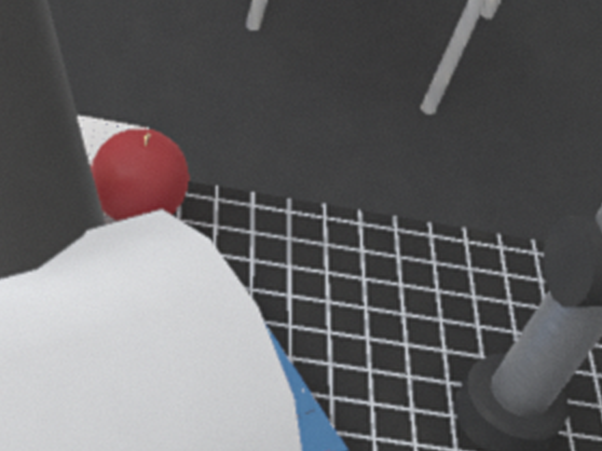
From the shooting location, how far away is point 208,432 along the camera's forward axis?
0.269m

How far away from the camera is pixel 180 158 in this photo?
3.003 feet

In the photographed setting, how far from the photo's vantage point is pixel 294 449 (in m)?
0.283

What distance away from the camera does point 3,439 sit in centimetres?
24.6

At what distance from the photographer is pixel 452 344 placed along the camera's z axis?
0.943 meters
